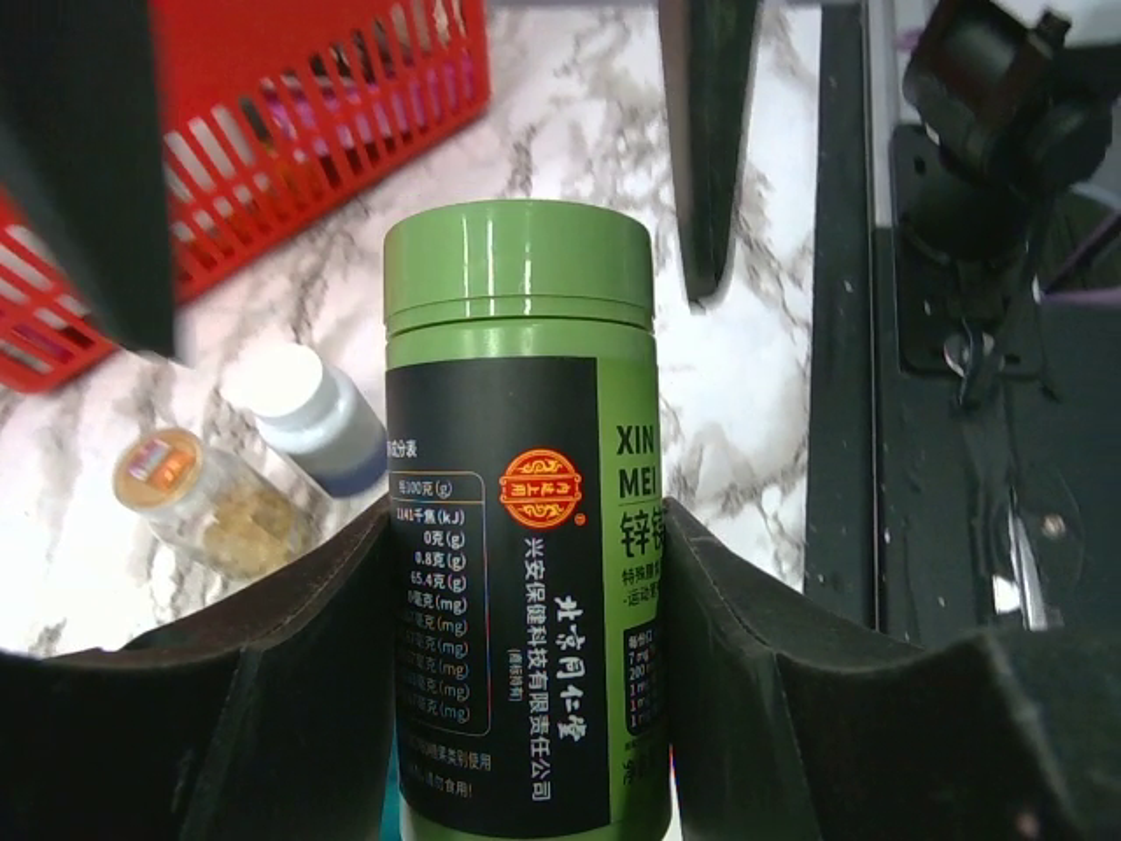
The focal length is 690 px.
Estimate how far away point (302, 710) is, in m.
0.084
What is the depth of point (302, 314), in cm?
44.7
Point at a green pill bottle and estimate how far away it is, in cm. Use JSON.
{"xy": [522, 367], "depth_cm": 10.1}
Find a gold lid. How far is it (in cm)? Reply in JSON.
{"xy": [158, 472], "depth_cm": 28.6}
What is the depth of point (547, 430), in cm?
10.2
